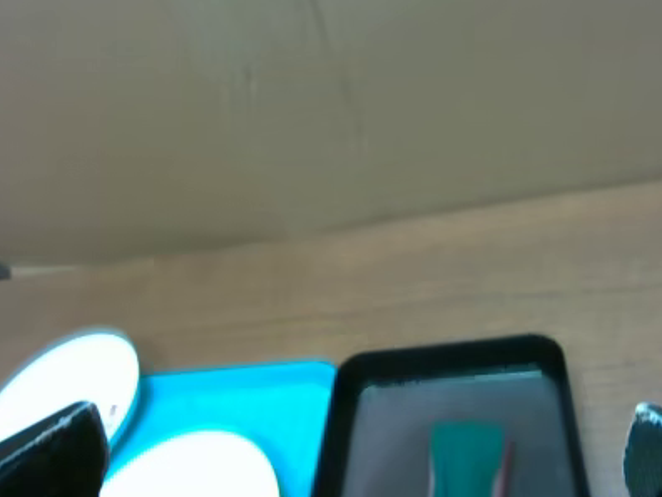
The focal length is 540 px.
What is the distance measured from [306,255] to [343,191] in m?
0.09

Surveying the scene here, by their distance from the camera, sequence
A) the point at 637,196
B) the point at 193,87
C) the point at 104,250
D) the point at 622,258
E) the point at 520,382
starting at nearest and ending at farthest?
the point at 520,382 → the point at 622,258 → the point at 637,196 → the point at 193,87 → the point at 104,250

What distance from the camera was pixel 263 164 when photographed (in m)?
0.68

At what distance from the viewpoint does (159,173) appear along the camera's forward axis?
731mm

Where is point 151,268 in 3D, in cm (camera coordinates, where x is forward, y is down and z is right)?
(80.8, 2.9, -26.1)

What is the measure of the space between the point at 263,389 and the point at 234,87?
33.2 centimetres

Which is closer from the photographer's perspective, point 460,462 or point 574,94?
point 460,462

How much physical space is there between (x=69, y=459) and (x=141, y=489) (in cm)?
44.5

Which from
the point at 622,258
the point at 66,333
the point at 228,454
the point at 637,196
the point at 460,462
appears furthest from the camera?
the point at 66,333

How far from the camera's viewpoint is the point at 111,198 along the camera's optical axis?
78.8cm

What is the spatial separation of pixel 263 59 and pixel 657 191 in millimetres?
451

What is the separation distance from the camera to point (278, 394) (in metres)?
0.52

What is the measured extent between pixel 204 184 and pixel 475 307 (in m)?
0.39

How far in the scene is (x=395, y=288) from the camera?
0.59 metres

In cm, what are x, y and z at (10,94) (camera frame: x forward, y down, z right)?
(70.5, -19.7, -40.7)

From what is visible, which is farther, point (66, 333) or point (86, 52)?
point (66, 333)

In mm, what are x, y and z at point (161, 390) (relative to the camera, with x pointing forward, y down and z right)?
(574, 146, -174)

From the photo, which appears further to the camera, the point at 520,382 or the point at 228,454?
the point at 228,454

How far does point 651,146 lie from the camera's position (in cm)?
55.8

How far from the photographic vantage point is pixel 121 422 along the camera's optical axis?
1.762 ft

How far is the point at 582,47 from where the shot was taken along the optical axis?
508 millimetres

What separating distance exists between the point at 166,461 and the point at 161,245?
409 millimetres

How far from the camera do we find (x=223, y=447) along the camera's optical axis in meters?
0.47
